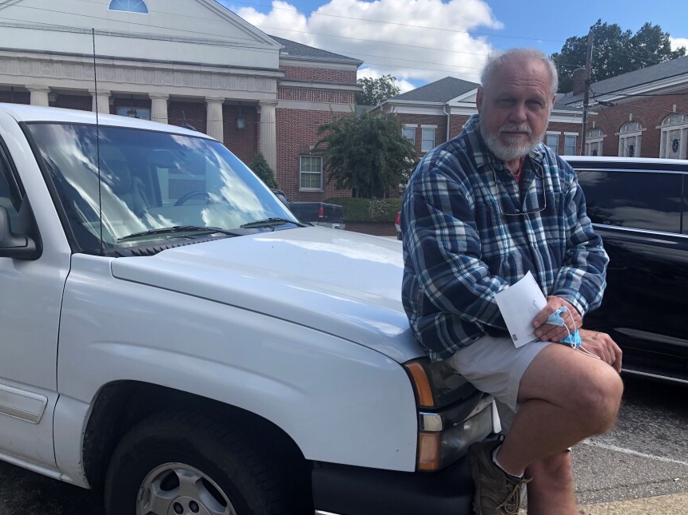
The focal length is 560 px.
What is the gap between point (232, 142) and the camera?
94.3ft

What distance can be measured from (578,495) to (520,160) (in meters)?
1.92

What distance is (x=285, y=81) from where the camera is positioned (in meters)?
28.3

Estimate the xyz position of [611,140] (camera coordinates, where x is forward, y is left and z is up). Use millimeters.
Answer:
(37265, -17703, 7719)

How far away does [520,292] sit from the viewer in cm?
183

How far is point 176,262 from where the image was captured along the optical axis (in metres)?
2.16

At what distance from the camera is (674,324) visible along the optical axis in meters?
3.93

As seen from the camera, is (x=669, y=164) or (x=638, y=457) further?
(x=669, y=164)

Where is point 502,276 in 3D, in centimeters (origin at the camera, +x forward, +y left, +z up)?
(204, -57, -7)

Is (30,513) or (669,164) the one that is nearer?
(30,513)

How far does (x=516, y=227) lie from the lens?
212 centimetres

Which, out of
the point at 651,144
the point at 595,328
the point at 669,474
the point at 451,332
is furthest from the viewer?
the point at 651,144

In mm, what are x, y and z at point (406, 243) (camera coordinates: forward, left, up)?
(2059, -228, 53)

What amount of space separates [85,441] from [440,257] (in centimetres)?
152

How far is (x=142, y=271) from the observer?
6.78 ft

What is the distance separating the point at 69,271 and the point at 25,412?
604 millimetres

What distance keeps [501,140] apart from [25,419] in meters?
2.17

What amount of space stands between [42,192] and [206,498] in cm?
140

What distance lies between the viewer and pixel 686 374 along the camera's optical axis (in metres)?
3.92

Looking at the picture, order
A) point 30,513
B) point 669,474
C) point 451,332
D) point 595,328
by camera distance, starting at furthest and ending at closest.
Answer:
point 595,328 > point 669,474 > point 30,513 > point 451,332

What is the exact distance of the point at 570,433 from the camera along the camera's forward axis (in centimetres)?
175

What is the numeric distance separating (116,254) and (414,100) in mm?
34970

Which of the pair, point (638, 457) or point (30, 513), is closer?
point (30, 513)
